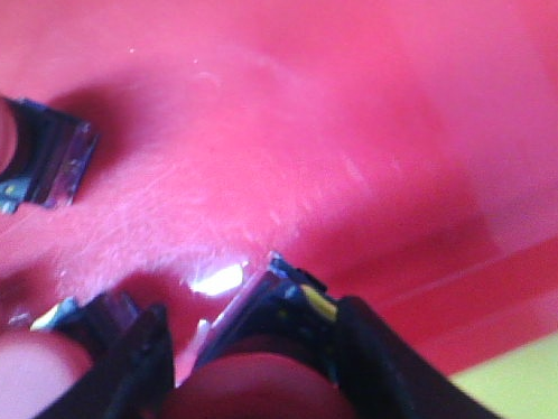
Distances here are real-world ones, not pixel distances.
point (216,128) / point (129,201) distance - 1.9 inches
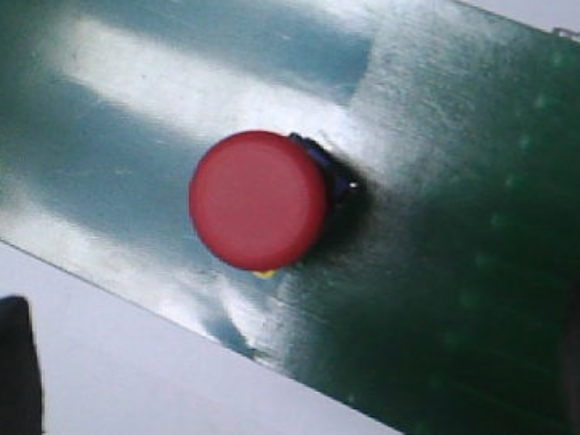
point (223,271) / point (252,127) distance - 2.1 inches
